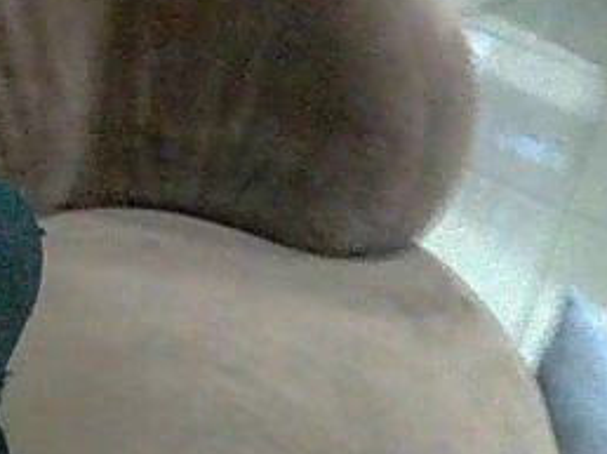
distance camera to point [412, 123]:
77 centimeters
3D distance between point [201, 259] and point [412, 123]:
20 centimeters
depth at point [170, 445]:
61 centimeters
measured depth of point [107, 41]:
74 centimeters
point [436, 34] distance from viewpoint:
76 centimeters
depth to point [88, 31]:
74 centimeters
